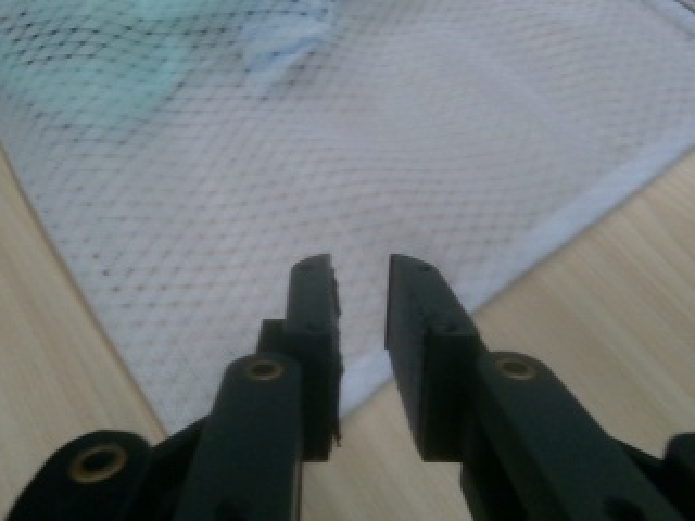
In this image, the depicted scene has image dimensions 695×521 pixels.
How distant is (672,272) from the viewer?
7.24 inches

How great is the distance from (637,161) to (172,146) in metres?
0.195

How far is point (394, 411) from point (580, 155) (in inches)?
5.29

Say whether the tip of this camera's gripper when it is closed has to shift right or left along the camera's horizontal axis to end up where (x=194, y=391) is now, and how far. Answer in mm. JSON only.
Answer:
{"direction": "left", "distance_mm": 51}

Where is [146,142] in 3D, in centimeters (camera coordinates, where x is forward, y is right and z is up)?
(19.2, -8.4, 4.9)

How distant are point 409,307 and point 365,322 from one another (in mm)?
80

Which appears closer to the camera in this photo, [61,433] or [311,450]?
[311,450]

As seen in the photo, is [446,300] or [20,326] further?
[20,326]

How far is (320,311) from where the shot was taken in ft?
0.267

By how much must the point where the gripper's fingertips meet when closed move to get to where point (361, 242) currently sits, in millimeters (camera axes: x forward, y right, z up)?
(66, 4, 13)

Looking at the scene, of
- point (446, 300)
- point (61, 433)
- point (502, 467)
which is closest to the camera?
point (502, 467)

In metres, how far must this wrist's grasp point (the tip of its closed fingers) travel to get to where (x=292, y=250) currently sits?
0.067

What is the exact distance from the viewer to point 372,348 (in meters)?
0.161

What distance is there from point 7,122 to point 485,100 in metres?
0.207

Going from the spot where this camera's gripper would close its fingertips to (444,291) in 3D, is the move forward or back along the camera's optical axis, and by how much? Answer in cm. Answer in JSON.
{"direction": "back", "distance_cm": 2.4}

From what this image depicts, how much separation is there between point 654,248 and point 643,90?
0.084 m

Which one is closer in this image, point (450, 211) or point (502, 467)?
point (502, 467)

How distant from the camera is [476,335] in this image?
7.5cm

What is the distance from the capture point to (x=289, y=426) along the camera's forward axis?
0.058 metres

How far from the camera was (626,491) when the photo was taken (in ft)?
0.165

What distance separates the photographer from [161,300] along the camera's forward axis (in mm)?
163

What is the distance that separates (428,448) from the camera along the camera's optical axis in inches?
3.12

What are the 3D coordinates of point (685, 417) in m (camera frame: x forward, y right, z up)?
(0.161, 0.110, -0.052)

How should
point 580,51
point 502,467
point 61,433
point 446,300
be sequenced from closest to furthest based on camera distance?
point 502,467, point 446,300, point 61,433, point 580,51

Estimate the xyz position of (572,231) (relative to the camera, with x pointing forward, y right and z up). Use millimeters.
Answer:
(188, 86, 11)

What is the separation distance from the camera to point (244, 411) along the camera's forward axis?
6.0 centimetres

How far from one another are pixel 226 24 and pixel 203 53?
0.019m
